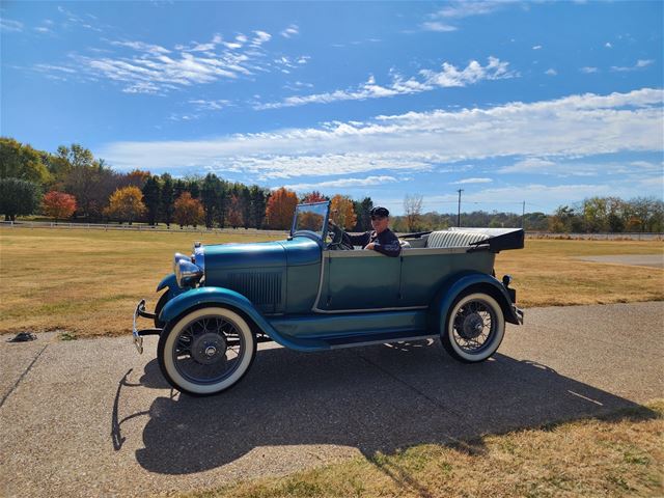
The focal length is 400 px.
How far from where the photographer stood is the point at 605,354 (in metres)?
5.14

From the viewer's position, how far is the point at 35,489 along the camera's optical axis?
93.6 inches

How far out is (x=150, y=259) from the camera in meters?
16.8

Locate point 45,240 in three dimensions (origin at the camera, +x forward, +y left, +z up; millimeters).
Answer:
(27219, 19343, 595)

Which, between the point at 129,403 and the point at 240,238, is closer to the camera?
the point at 129,403

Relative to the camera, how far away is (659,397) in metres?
3.81

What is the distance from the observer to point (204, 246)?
4492 millimetres

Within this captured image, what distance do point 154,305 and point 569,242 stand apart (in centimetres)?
4680

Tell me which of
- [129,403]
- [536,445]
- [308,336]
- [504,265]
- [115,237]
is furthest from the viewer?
[115,237]

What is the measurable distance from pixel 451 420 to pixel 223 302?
7.30 ft

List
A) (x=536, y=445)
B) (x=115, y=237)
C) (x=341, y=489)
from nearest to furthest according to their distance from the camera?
(x=341, y=489) → (x=536, y=445) → (x=115, y=237)

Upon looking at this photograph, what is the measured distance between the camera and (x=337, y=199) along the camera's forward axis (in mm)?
5031

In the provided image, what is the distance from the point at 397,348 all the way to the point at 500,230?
2009 millimetres

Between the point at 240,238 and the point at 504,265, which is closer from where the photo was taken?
the point at 504,265

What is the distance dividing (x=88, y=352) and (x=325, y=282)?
3.02 meters

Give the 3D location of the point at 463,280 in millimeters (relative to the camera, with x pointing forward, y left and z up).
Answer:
(4695, -1527, -368)

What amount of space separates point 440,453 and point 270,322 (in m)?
2.01

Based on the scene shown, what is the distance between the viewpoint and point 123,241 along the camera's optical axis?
97.9 feet

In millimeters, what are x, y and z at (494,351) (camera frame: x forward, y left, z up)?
(4754, -1912, -1204)

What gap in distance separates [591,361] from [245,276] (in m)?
4.22

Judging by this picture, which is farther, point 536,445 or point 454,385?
point 454,385

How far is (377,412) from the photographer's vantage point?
3.44m

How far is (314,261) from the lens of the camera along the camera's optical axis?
4.36 m
